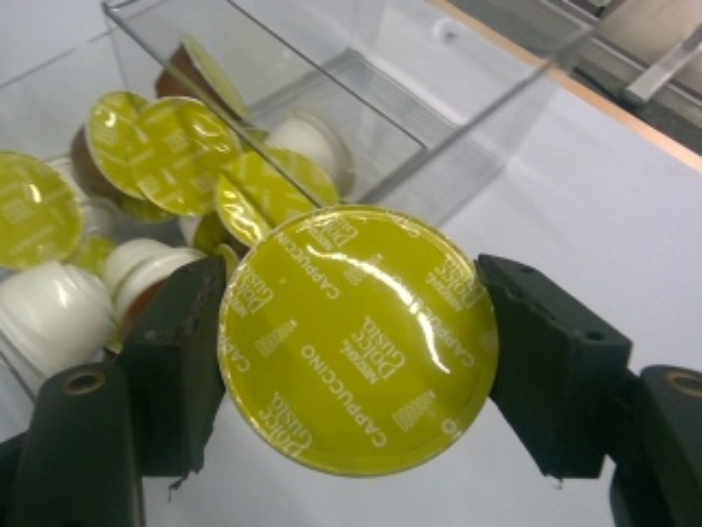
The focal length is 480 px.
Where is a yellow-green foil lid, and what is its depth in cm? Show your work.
Location: (358, 323)
Edge pixels: (220, 341), (496, 341)
Apparent size = 496 - 220 = 276 px
Actual size ≈ 5.1 cm
Depth = focal length × actual size / apparent size = 480 × 5.1 / 276 = 8.9 cm
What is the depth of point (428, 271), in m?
0.092
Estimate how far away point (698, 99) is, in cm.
143.7
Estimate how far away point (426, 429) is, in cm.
8.4
